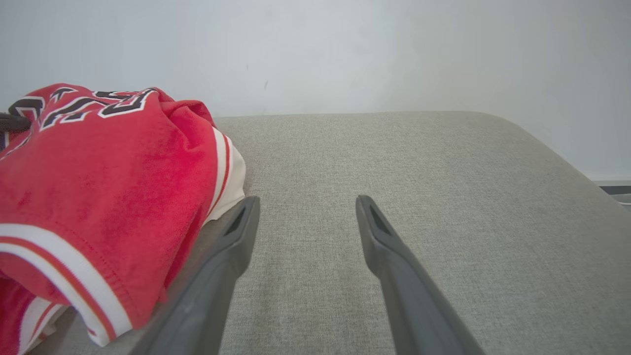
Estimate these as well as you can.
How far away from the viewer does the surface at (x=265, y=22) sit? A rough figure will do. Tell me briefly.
The surface at (x=265, y=22) has a depth from the camera of 0.43 m.
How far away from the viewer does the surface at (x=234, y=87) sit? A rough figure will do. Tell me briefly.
The surface at (x=234, y=87) has a depth from the camera of 0.50 m.
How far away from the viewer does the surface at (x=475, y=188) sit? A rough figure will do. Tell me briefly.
The surface at (x=475, y=188) has a depth from the camera of 0.23 m.
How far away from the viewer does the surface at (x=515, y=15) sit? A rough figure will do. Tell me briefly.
The surface at (x=515, y=15) has a depth from the camera of 0.42 m.
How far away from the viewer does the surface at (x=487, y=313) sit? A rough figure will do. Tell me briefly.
The surface at (x=487, y=313) has a depth from the camera of 0.15 m.
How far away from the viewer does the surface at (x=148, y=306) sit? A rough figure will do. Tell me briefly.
The surface at (x=148, y=306) has a depth from the camera of 0.13 m.
